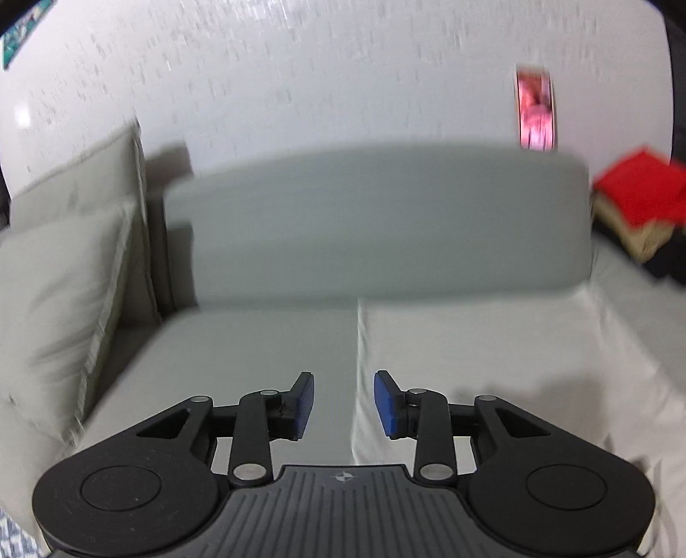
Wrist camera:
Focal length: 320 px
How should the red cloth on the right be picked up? Pinch a loose fold of it gently and lift it straight up.
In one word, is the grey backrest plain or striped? Plain
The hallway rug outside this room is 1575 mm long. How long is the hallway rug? 1575 mm
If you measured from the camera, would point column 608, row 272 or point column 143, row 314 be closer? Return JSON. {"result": "point column 608, row 272"}
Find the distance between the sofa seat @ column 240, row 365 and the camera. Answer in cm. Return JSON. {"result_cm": 45.7}
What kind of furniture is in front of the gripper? A grey padded sofa
